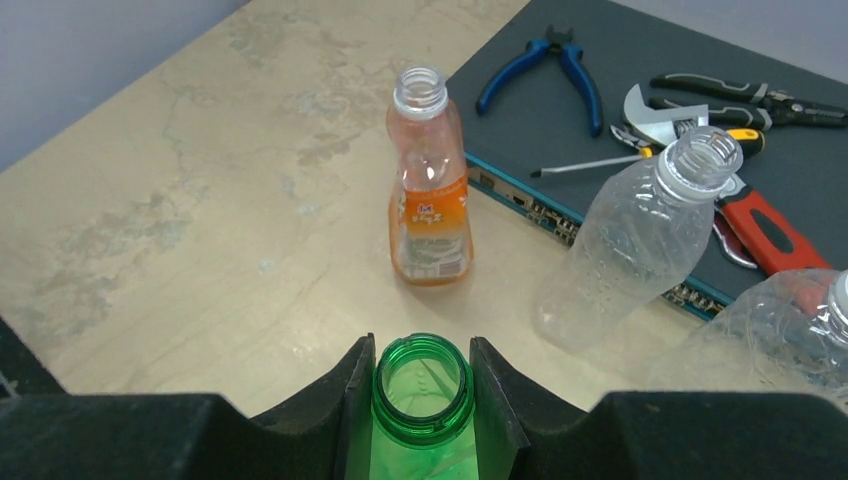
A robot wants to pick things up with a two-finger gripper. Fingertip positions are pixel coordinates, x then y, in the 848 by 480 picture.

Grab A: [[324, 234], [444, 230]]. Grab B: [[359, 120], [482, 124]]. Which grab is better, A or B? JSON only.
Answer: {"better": "B", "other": "finger_hits_object"}

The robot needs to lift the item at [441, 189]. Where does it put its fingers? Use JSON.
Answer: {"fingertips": [[359, 138], [487, 128]]}

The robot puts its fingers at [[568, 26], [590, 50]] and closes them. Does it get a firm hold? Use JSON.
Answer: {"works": false, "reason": "slips"}

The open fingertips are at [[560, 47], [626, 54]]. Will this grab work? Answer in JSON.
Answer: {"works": false, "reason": "finger_hits_object"}

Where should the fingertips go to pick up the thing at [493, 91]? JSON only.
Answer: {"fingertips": [[553, 76], [599, 82]]}

